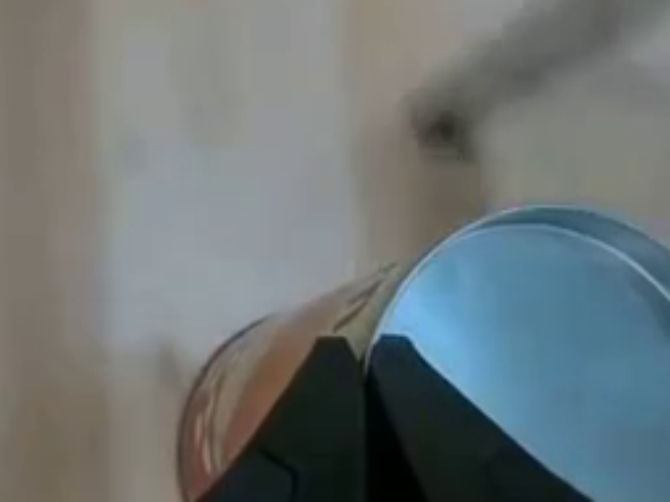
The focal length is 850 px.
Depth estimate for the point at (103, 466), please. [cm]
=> 25.9 cm
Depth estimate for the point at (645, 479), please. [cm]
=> 12.4 cm
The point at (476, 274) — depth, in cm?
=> 11.9 cm
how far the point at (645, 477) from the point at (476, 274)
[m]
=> 0.037 m
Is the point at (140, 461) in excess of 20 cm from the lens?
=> yes
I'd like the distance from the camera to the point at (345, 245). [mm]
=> 304 mm
